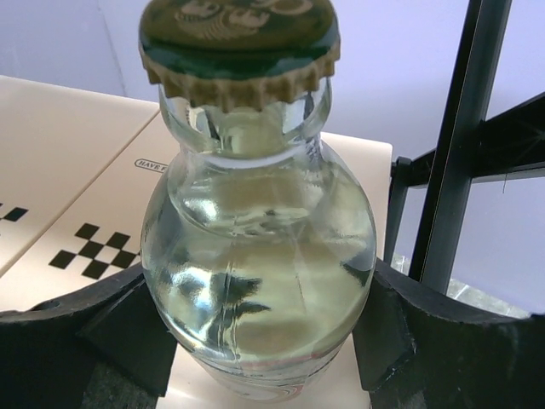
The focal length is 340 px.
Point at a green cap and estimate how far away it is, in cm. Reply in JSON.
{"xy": [227, 54], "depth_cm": 5.6}
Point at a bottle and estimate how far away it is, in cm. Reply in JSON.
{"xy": [260, 236], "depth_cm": 7.8}
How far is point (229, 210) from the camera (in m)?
0.08
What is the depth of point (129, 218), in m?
0.24
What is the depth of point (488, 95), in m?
0.15
